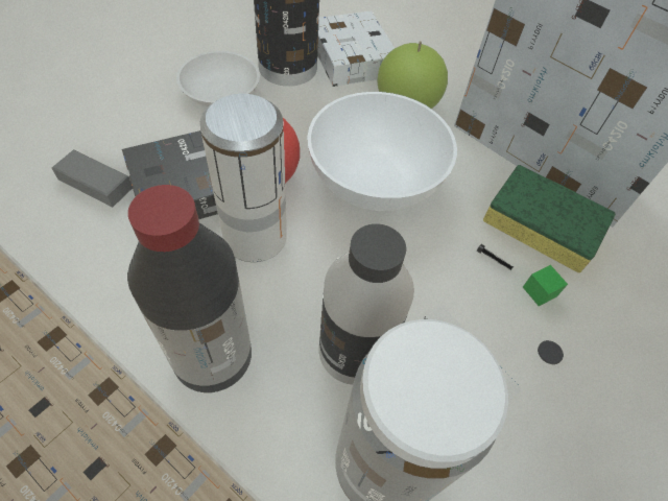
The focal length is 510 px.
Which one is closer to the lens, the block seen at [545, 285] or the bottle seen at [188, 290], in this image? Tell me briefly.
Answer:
The bottle, it seems.
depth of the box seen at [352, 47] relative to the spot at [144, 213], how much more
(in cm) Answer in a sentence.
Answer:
That's about 32.0 centimetres.
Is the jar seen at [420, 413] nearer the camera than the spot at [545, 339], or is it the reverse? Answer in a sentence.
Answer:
The jar seen at [420, 413] sits closer.
